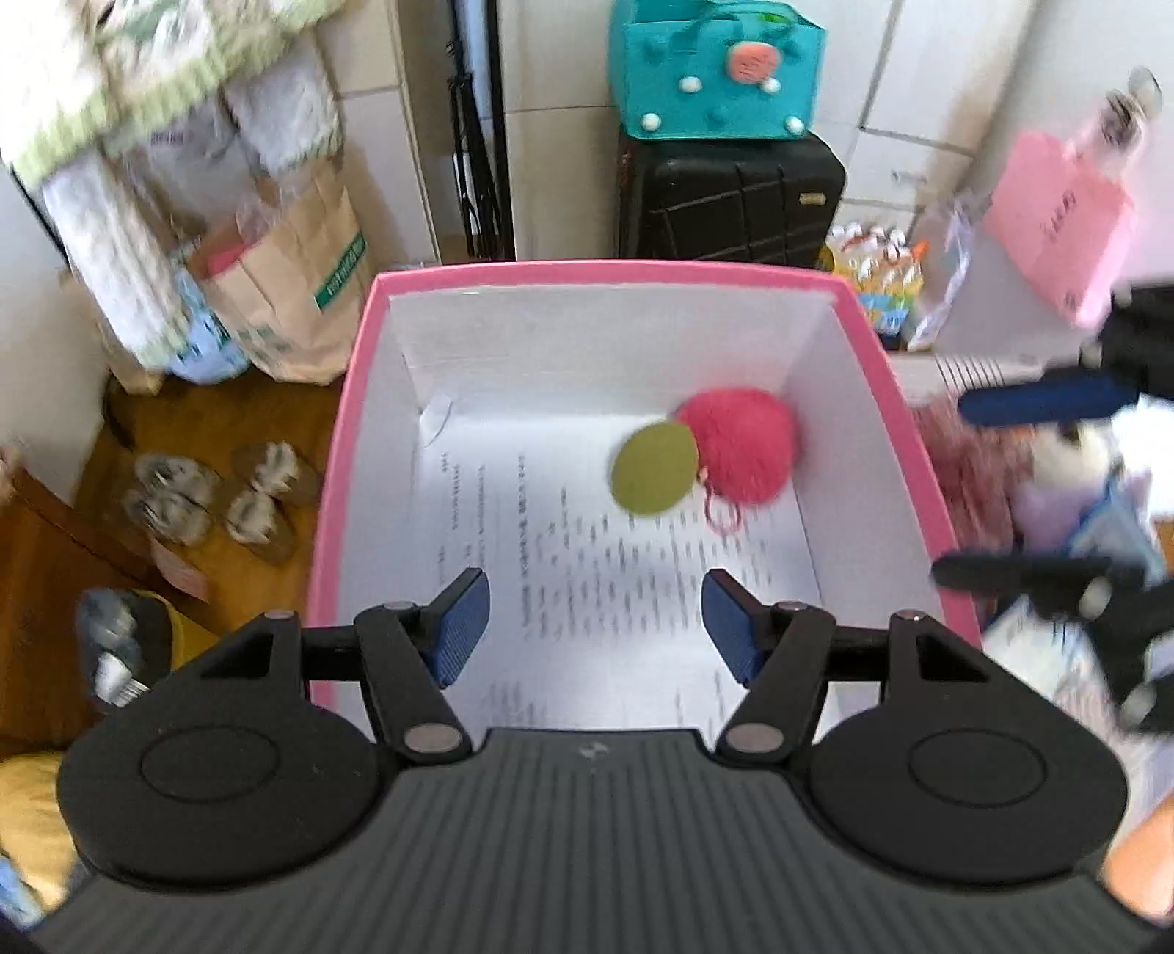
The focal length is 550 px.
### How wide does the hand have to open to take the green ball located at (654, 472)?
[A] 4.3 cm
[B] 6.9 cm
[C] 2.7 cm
[A] 4.3 cm

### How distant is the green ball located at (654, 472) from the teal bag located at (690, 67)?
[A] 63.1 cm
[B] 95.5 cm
[A] 63.1 cm

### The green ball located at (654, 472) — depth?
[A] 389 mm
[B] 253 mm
[B] 253 mm

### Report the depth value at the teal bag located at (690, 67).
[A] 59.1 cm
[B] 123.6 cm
[A] 59.1 cm

